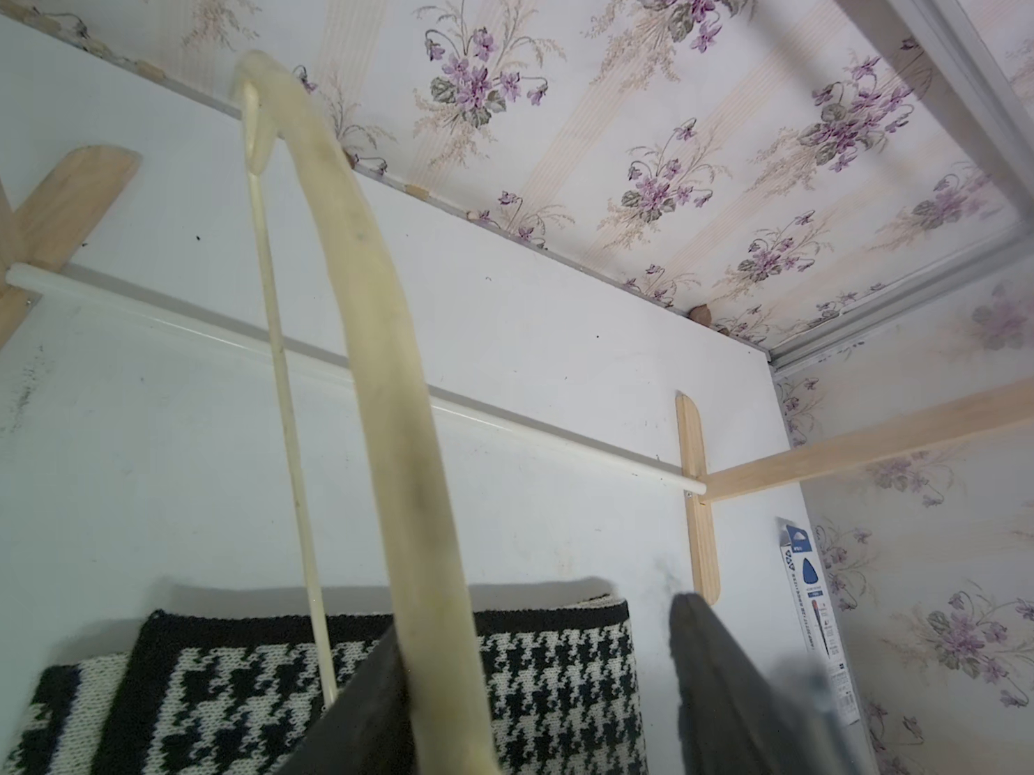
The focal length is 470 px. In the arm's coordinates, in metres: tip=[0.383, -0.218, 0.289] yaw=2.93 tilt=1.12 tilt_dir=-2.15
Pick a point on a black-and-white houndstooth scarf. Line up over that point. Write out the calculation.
Black-and-white houndstooth scarf: at (213, 700)
Where the gripper would land: (297, 632)
Offset right in the image ≈ -0.031 m
Offset up in the image ≈ -0.030 m
Image right, in the arm's axes = (cos(yaw), sin(yaw)) = (cos(2.93), sin(2.93)) = (-0.978, 0.210)
Image up, in the arm's axes = (-sin(yaw), cos(yaw)) = (-0.210, -0.978)
Move = offset right · image right + offset up · image up = -0.031 · (-0.978, 0.210) + (-0.030) · (-0.210, -0.978) = (0.037, 0.023) m
Goal = tip + move = (0.383, -0.218) + (0.037, 0.023) = (0.420, -0.195) m
Distance to move = √(0.037² + 0.023²) = 0.044 m
Lined up already (within 0.02 m)? 0.044 ≥ 0.02, so no
